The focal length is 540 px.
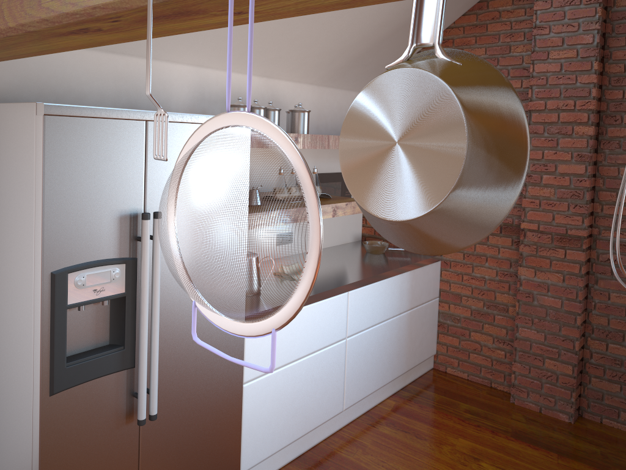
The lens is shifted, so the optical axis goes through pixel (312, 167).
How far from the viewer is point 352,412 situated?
323cm

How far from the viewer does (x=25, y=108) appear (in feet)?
5.85

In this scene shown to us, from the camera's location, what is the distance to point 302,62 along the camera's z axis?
3496mm

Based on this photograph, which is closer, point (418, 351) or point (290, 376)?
point (290, 376)

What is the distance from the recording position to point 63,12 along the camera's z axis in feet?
3.12

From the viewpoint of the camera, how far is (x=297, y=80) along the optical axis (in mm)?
3681

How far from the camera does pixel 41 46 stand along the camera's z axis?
1253 mm

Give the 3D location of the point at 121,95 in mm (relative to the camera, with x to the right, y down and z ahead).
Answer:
(-958, -361, 2697)

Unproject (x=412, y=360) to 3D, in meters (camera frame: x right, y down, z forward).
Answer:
(0.70, 1.34, 3.75)

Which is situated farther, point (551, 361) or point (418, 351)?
point (418, 351)

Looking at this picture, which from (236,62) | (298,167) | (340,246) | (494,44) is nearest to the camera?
(298,167)

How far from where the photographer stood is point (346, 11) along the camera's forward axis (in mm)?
3181

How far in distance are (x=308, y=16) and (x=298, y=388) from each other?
2026 mm

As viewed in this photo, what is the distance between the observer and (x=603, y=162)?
3.31 metres

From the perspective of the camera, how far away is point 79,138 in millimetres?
1798

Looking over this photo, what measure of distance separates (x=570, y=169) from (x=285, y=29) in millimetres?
1922

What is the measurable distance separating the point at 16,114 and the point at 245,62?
1577mm

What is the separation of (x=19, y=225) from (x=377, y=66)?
2.80 meters

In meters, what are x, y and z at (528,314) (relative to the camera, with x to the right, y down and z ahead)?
(1.39, 0.95, 3.48)

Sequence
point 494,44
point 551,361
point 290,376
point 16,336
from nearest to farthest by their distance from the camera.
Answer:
point 16,336 < point 290,376 < point 551,361 < point 494,44

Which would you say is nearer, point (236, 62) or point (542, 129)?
point (236, 62)

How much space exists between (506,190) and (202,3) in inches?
21.1

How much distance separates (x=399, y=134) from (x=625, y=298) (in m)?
3.41
